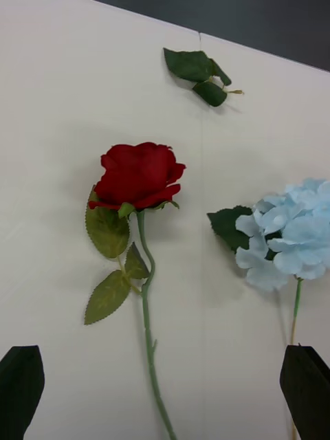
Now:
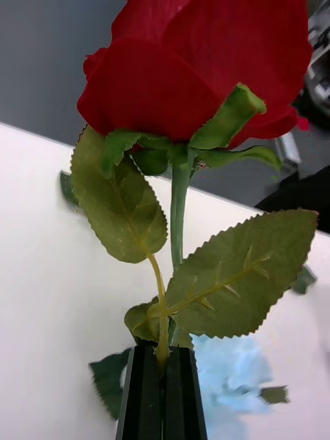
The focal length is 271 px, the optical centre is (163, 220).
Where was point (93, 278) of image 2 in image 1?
[203, 146]
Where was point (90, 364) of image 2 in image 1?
[207, 214]
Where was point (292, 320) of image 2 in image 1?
out of view
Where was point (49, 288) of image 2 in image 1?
hidden
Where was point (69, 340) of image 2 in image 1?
[189, 194]
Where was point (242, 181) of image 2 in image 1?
out of view
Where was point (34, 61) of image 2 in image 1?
out of view
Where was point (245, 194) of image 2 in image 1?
out of view
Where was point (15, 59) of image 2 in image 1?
out of view
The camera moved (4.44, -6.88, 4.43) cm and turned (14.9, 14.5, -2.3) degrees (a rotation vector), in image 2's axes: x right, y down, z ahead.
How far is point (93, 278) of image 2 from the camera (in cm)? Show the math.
Same point in image 1: (203, 146)
Lens distortion: small
With the camera's turn undone = (203, 146) rotated by (-14.9, -14.5, 2.3) degrees = (135, 219)
Parallax in y = 219 − 278 = -59 px
Pixels from centre = 219 − 220 = -1 px
Depth = (focal length × move down − pixels from centre × move ahead) / parallax = (271 × (-6.88) − (-1) × 4.43) / (-59) = (-1864.48 − (-4.43)) / (-59) = -1860.05 / (-59) = 31.5 cm
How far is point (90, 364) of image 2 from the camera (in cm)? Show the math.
Same point in image 1: (207, 214)
Lens distortion: small
With the camera's turn undone = (207, 214) rotated by (-14.9, -14.5, 2.3) degrees = (137, 286)
Parallax in y = 286 − 364 = -78 px
Pixels from centre = 286 − 220 = 66 px
Depth = (focal length × move down − pixels from centre × move ahead) / parallax = (271 × (-6.88) − 66 × 4.43) / (-78) = (-1864.48 − 292.38) / (-78) = -2156.86 / (-78) = 27.7 cm
